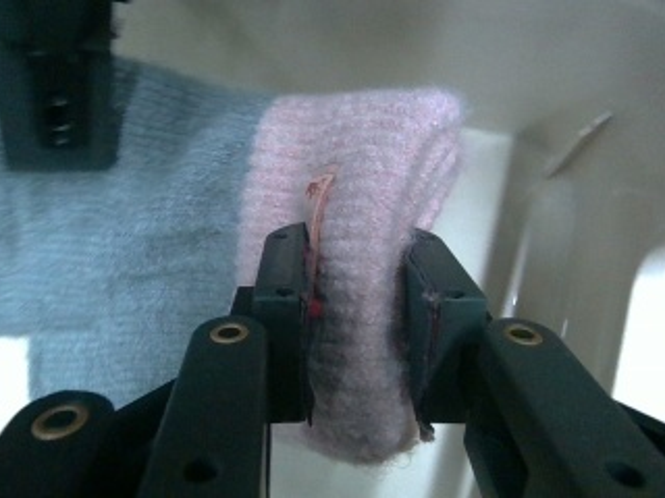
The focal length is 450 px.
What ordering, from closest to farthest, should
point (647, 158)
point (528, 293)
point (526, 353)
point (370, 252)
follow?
point (526, 353) → point (370, 252) → point (647, 158) → point (528, 293)

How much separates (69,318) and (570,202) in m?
0.164

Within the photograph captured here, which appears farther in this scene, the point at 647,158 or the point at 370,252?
the point at 647,158

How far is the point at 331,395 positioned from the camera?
0.090 m

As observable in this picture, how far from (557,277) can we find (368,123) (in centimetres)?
9.5

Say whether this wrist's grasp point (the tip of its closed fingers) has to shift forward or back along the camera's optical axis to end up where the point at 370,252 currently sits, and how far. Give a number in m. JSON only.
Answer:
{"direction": "back", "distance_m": 0.023}

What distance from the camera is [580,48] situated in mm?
113

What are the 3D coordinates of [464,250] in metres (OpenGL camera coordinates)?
(0.047, 0.000, -0.166)

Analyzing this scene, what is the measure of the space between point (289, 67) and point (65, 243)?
0.097m

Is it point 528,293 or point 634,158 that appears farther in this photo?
point 528,293

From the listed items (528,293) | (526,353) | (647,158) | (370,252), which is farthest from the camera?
(528,293)

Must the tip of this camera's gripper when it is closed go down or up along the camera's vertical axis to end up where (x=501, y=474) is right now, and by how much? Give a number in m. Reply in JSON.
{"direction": "down", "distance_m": 0.025}

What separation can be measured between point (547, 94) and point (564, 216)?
44 millimetres

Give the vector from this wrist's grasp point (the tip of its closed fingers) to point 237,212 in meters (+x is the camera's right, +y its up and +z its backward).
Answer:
(-0.029, 0.018, -0.009)

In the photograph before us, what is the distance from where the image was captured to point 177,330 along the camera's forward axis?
0.374ft

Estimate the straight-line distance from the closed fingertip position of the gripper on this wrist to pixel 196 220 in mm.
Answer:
45

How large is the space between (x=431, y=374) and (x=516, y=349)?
16 millimetres

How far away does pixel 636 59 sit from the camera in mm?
105

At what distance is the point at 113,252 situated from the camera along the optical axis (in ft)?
0.401

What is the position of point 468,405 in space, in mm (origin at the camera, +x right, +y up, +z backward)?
(23, -27, -78)

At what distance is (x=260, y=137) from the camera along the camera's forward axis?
0.127 meters

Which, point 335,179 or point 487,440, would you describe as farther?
point 335,179

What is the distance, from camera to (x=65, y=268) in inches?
4.81

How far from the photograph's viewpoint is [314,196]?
10.3 cm

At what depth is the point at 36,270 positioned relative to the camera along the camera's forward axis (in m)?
0.122

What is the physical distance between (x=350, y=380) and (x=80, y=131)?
72mm

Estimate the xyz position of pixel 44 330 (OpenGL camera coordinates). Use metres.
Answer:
(-0.083, -0.024, -0.125)
